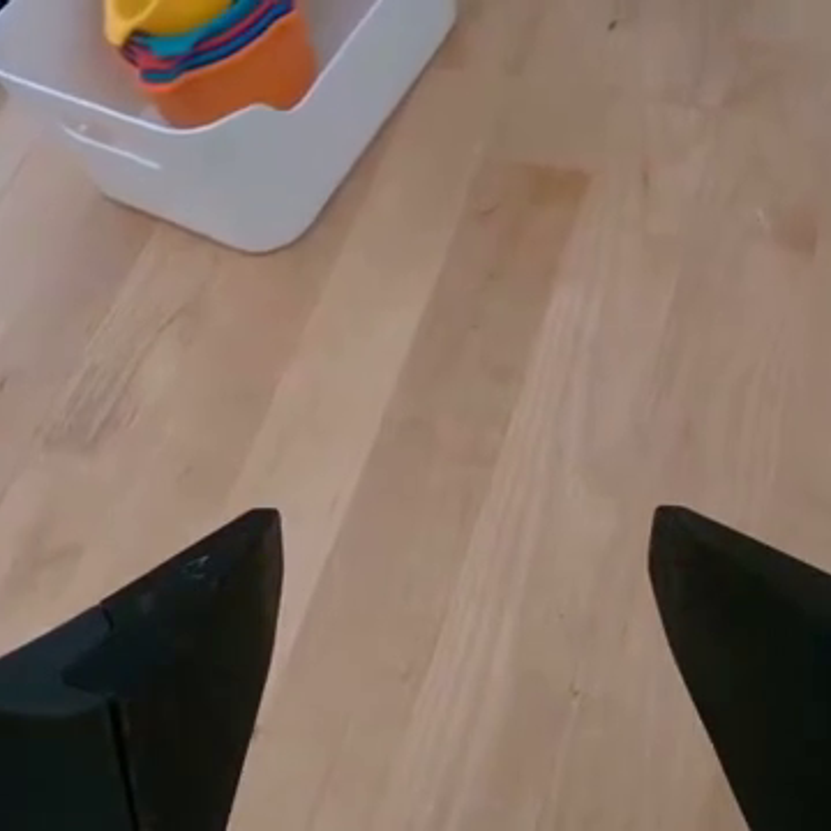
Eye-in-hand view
[request] So if I just push forward from here, do I pass within 49 millimetres of the orange cup @ (x=266, y=72)? Reply YES or NO.
[reply] NO.
[request] Where is the bin @ (x=236, y=176) relative to my fingertips, in my own frame? No need to be exact. Write numbers in words.
[reply] Left seventy-six millimetres, up forty-six millimetres, forward two hundred nine millimetres.
[request] Tell me the along-axis distance from the gripper's tips to the orange cup @ (x=266, y=72). No need to be exact. Write numbers in words.
[reply] Two hundred fifty-nine millimetres.
